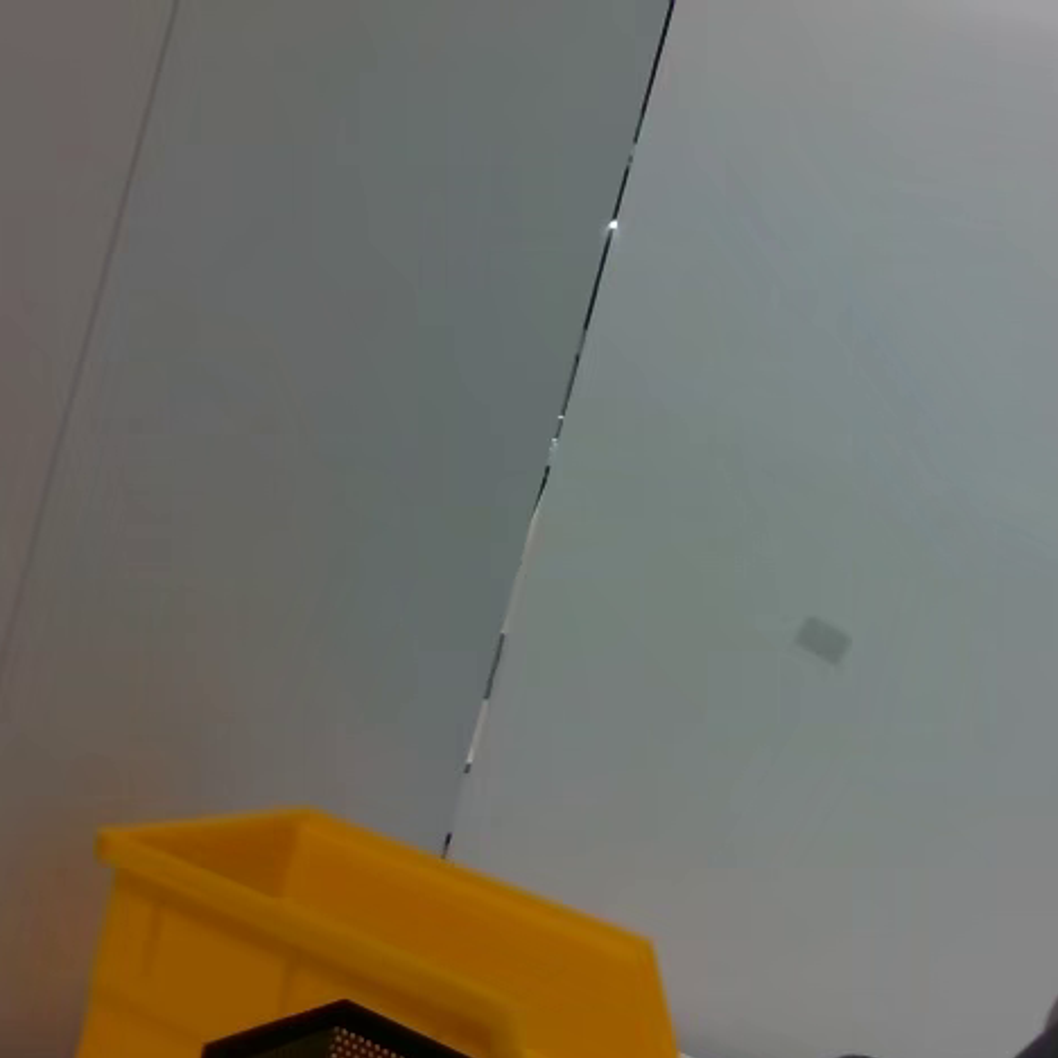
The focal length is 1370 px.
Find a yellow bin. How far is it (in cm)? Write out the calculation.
Position in the image: (249, 921)
Edge pixels: (100, 947), (647, 947)
Apparent size = 647 − 100 = 547 px
True size ≈ 21.5 cm
Distance from the camera = focal length × true size ÷ apparent size = 1370 × 21.5 ÷ 547 = 53.8 cm
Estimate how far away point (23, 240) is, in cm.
48.7
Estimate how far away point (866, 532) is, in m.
0.83
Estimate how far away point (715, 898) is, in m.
0.84
